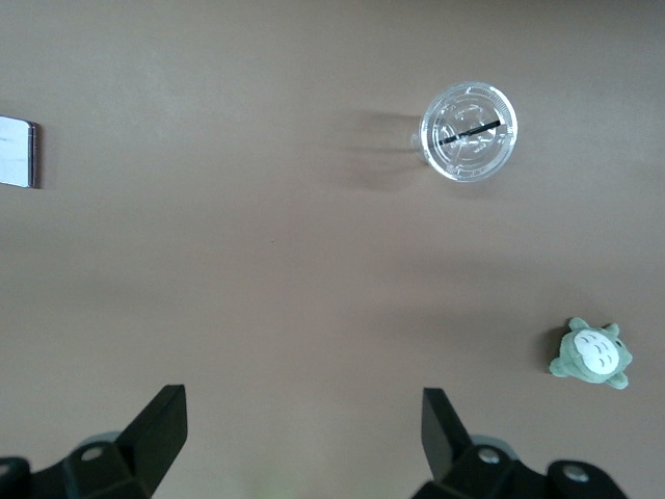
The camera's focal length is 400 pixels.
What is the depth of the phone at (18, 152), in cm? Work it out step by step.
Physical size ≈ 8.7 cm
Edges: (18, 119), (18, 186)
Size in the image = 186 − 119 = 67 px
Distance = focal length × physical size ÷ size in the image = 400 × 8.7 ÷ 67 = 51.9 cm
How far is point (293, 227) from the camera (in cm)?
56.3
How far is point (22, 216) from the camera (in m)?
0.55
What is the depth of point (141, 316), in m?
0.58
